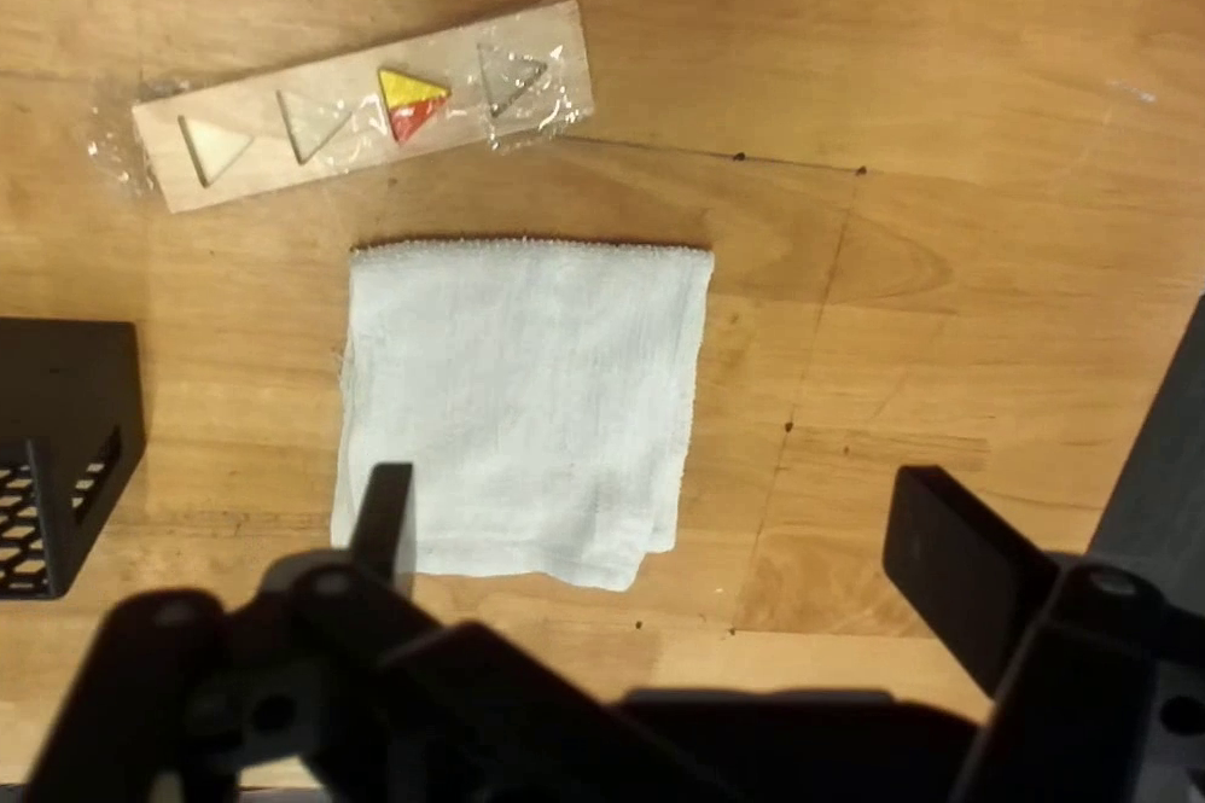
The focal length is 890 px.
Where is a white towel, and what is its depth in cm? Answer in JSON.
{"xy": [524, 339], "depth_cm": 48.2}
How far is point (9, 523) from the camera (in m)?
0.42
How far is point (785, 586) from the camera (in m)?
0.58
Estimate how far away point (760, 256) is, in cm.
48.8
